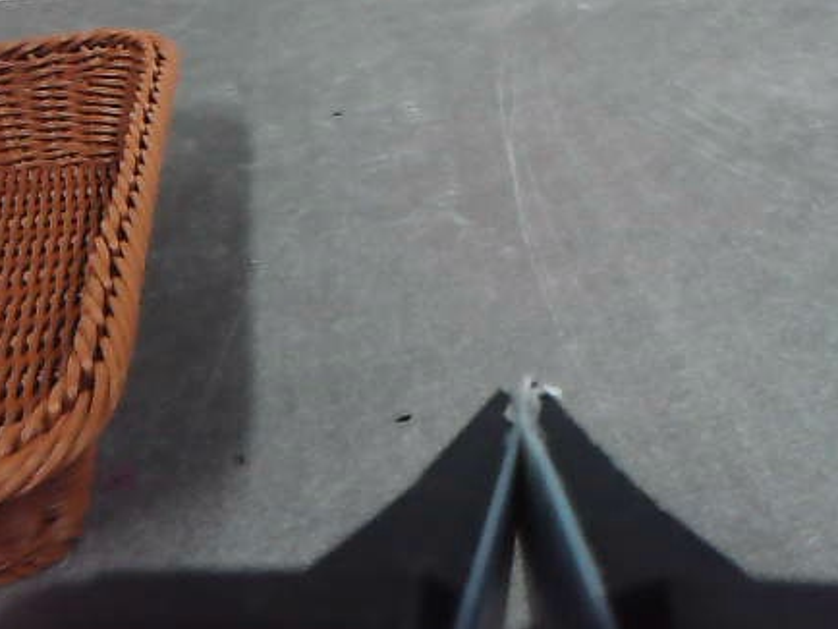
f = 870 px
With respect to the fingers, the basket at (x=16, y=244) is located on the left.
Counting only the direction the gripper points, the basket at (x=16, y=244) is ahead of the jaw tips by 222 millimetres.
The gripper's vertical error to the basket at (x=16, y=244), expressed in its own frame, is 60 millimetres down.
